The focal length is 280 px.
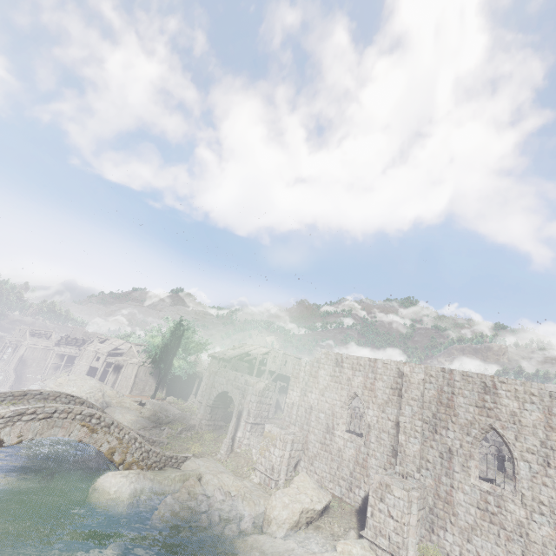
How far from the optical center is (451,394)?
17.5m

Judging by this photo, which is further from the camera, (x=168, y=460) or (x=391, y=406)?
(x=168, y=460)

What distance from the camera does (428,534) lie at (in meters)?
15.5

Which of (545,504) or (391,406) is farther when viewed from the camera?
(391,406)

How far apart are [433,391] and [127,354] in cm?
5228

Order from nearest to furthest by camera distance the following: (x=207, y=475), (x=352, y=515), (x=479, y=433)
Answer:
(x=479, y=433), (x=352, y=515), (x=207, y=475)

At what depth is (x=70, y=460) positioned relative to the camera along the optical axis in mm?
20062

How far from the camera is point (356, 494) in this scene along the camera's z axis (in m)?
18.5

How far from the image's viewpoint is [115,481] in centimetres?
1703

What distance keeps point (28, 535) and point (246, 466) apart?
13242 millimetres

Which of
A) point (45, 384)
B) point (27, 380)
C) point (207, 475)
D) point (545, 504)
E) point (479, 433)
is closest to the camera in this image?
point (545, 504)

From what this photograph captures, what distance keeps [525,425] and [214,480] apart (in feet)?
64.1

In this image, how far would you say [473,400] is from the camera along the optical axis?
16.7 meters

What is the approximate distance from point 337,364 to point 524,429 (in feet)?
38.4

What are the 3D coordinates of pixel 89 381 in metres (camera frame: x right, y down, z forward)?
(-28.93, 15.89, 42.56)

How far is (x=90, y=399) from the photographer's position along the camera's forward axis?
3206 centimetres

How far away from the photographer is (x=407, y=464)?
1714 centimetres

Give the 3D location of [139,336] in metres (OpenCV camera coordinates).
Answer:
(-39.56, 16.74, 79.38)

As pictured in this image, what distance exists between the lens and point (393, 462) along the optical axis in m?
17.9

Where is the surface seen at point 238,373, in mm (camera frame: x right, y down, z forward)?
(-4092, 9939, 28781)

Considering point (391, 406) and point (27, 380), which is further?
point (27, 380)

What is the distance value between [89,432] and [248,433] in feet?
42.8

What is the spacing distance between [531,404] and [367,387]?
918 centimetres
